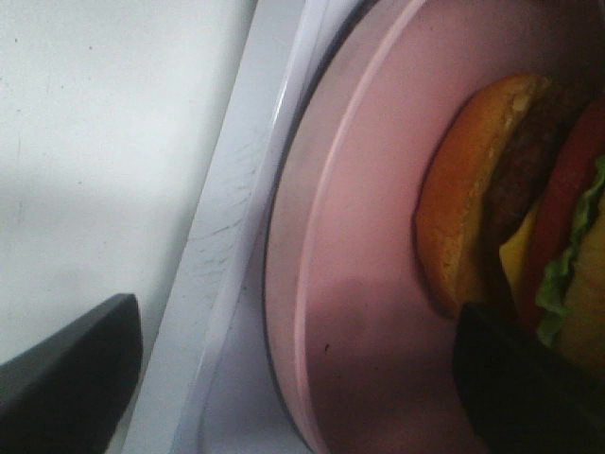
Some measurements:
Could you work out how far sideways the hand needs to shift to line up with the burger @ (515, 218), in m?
right: 0.079 meters
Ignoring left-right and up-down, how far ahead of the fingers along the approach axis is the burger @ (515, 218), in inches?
2.3 inches
